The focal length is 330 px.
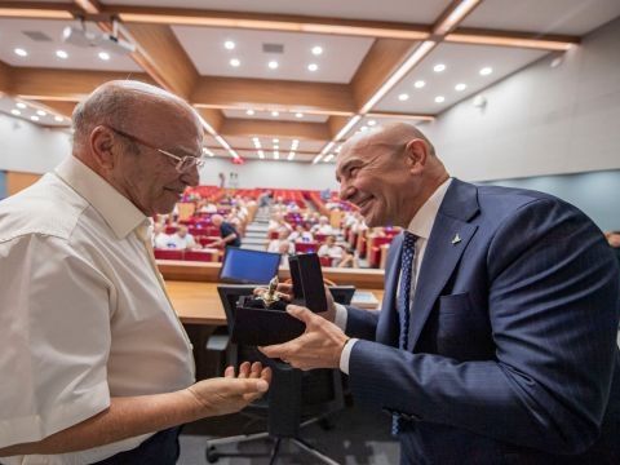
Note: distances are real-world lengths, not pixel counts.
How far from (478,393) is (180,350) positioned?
84 cm

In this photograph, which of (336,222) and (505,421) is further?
(336,222)

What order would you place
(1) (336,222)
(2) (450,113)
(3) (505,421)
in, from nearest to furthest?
(3) (505,421), (2) (450,113), (1) (336,222)

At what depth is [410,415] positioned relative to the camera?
96cm

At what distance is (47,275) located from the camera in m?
0.66

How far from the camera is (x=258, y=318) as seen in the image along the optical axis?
102 centimetres

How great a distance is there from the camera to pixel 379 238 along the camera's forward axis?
803 cm

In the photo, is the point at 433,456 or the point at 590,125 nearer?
the point at 433,456

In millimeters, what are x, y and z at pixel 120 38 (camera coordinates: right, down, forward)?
(-3540, -3616, 5780)

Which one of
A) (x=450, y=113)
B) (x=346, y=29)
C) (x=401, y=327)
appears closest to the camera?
(x=401, y=327)

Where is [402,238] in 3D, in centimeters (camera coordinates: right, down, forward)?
(37, 2, 138)

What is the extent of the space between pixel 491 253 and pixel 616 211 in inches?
277

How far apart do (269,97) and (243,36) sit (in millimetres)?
3058

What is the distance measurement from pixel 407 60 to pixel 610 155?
392 centimetres

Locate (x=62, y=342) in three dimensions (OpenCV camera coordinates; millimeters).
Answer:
(-539, 240, 665)

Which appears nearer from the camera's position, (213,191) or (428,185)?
(428,185)

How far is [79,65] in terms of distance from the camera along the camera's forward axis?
8939 mm

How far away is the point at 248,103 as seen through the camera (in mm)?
9860

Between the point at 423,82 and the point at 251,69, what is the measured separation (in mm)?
4708

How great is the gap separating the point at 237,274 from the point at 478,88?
389 inches

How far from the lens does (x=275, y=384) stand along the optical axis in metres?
2.06

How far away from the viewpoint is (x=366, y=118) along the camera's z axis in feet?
40.9

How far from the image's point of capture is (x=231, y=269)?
9.51ft
